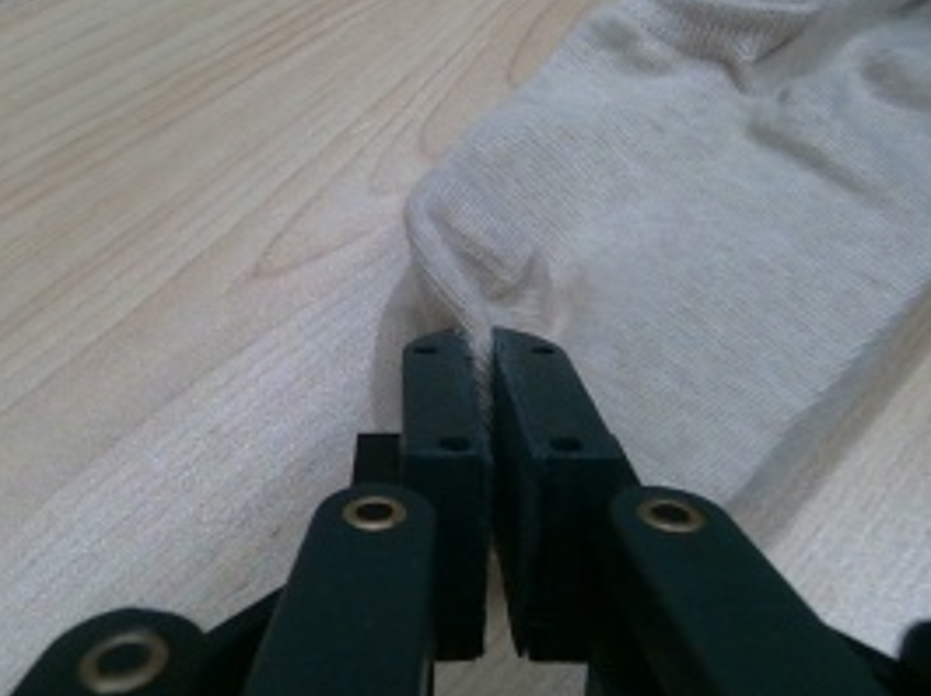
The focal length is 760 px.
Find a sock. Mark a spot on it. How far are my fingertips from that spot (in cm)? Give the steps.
Where the fingertips would meet: at (470, 363), depth ≈ 11.2 cm
Sock: at (698, 215), depth ≈ 14.4 cm
Ahead = object depth - fingertip depth = 14.4 - 11.2 = 3.2 cm
Right of the fingertips ≈ 4.6 cm
Down from the fingertips ≈ -2.8 cm
Straight-line distance = sqrt(ahead^2 + right^2 + down^2) = sqrt(3.2^2 + 4.6^2 + (-2.8)^2) = 6.3 cm
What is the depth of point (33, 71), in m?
0.181
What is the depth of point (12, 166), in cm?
16.7
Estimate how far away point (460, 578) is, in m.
0.079
